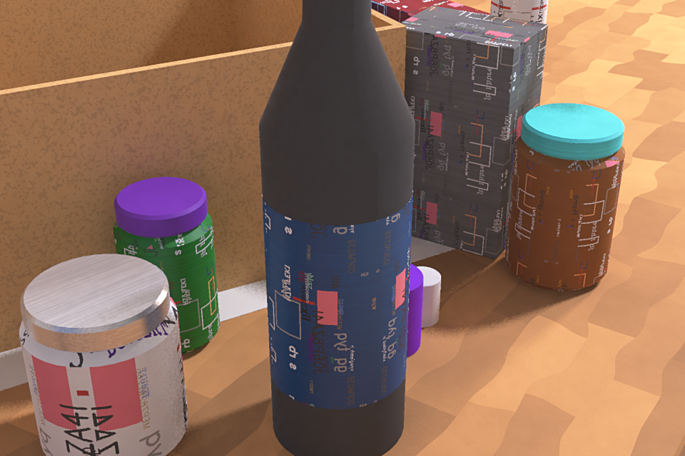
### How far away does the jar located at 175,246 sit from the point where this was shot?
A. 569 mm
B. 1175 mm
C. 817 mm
A.

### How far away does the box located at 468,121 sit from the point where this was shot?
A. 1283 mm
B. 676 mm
B.

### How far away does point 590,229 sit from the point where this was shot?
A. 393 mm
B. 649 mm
B.

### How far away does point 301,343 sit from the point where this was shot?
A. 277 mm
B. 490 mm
B.

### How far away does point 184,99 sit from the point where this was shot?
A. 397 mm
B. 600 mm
B.

